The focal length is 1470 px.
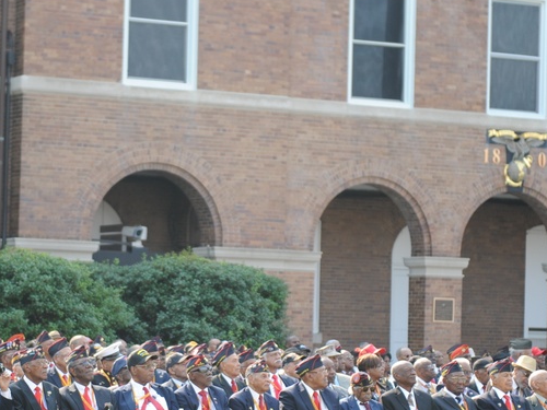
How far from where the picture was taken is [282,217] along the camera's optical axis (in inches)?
1040

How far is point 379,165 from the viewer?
2749 cm

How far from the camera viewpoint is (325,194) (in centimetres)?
2691

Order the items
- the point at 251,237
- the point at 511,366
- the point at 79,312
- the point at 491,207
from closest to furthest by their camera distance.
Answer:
the point at 511,366 → the point at 79,312 → the point at 251,237 → the point at 491,207

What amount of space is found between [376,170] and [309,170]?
56.6 inches

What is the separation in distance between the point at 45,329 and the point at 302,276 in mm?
6211

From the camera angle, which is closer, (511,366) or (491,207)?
(511,366)

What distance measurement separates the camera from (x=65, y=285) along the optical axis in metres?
22.2

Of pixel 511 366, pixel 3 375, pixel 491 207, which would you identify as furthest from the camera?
pixel 491 207

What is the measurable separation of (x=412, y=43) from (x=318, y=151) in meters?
2.93

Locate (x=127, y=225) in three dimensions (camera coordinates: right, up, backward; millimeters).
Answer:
(-2812, -398, -28217)

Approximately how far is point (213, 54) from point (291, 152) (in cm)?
228

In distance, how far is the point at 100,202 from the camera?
26071 millimetres

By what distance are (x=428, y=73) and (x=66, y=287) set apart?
9253 mm

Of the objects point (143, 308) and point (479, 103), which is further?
point (479, 103)

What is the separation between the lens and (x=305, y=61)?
2694 centimetres

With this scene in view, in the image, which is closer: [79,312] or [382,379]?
[382,379]

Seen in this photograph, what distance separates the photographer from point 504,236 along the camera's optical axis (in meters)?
32.4

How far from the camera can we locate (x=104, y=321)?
2254cm

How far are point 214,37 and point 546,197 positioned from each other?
24.6 ft

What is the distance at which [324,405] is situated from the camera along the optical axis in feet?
51.8

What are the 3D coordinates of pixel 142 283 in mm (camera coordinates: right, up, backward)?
(-2172, -1308, -24335)

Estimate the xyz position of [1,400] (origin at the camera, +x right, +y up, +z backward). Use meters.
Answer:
(-2.62, -1.89, -13.98)
